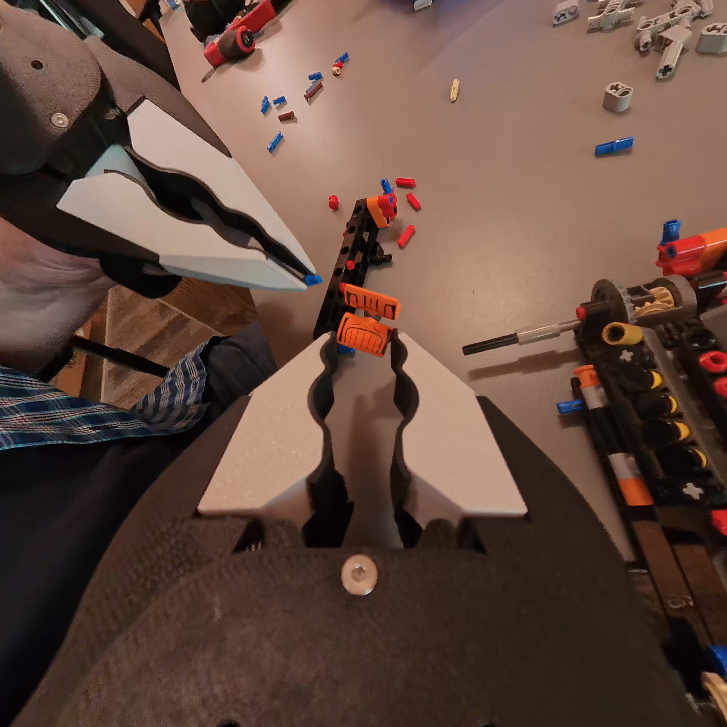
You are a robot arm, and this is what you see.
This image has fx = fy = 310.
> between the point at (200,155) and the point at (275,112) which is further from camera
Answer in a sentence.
Ranking the point at (200,155) and the point at (275,112) by depth, the farther comes out as the point at (275,112).
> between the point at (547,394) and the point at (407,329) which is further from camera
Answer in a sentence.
Ranking the point at (547,394) and the point at (407,329) by depth, the farther comes out as the point at (407,329).
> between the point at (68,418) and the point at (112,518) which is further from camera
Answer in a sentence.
Ranking the point at (68,418) and the point at (112,518) by depth, the farther comes out as the point at (68,418).
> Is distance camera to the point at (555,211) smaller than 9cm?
no
